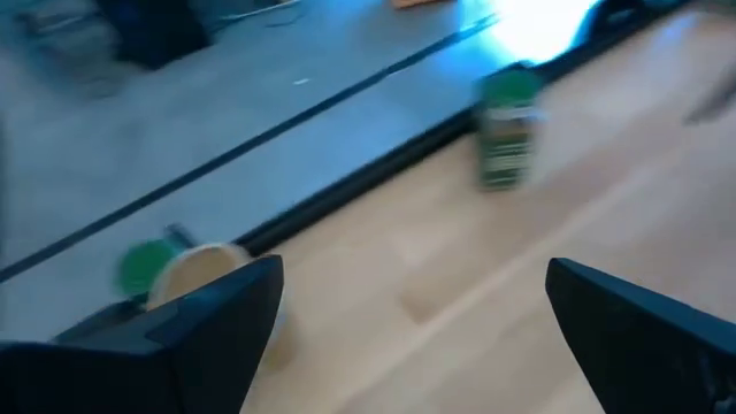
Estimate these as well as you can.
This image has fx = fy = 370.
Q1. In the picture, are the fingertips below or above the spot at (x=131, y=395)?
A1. Above.

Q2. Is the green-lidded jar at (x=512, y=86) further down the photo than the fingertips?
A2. No.

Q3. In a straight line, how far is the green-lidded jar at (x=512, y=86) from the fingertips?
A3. Roughly 25.2cm.

